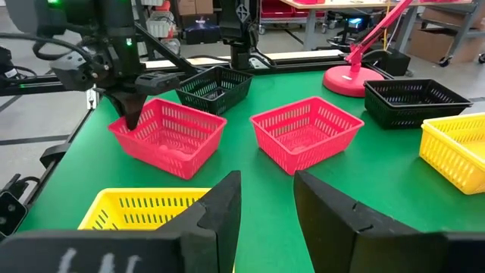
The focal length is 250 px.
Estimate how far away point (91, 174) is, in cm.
37.0
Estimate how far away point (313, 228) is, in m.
0.083
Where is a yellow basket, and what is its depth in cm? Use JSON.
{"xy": [452, 150], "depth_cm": 33.2}
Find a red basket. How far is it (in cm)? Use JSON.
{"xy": [172, 141], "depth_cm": 43.4}
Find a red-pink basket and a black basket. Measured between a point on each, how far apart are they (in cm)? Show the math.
Red-pink basket: pixel (305, 130), depth ≈ 46.2 cm
Black basket: pixel (406, 107), depth ≈ 42.1 cm
Gap in the image plane ≈ 16.9 cm
Depth gap = 46.2 − 42.1 = 4.1 cm
Straight-line distance = √(gap in the image plane² + depth gap²) = √(16.9² + 4.1²) = 17.4 cm
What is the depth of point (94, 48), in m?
0.322
